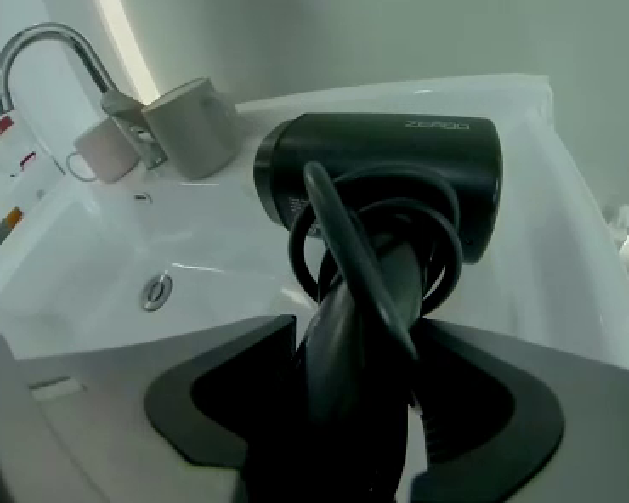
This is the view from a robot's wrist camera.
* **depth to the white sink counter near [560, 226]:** 11.9 cm
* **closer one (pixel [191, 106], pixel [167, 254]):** Pixel [191, 106]
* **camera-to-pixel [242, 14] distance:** 31.5 cm
